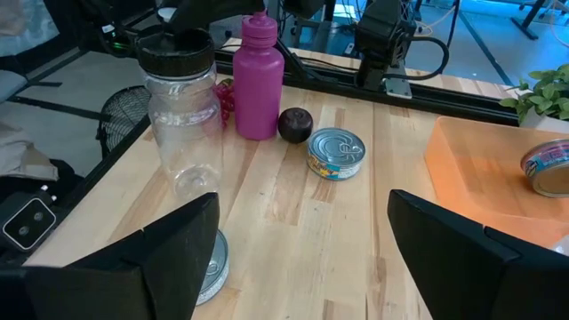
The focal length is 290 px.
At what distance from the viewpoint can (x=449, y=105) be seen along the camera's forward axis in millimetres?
568

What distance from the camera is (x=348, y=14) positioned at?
9.949 feet

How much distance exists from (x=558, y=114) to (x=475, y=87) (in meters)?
0.23

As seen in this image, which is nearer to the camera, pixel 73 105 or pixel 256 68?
pixel 256 68

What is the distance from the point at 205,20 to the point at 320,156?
235mm

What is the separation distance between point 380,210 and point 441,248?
1.083ft

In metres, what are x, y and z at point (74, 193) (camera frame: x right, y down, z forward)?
(-0.269, 0.047, 0.369)

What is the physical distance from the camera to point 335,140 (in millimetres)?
434

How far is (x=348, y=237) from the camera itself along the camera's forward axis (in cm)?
35.7

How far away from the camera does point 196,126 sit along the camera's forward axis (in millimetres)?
292

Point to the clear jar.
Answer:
(182, 120)

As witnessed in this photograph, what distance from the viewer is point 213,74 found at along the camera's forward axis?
10.99 inches

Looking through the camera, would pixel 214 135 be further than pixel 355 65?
No

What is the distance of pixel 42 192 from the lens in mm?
317

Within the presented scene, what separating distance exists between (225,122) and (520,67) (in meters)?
3.44

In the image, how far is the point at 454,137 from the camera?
468 millimetres

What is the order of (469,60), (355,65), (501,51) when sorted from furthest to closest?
(501,51)
(469,60)
(355,65)

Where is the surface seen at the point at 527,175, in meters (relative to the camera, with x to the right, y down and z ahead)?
(0.368, 0.028, 0.431)
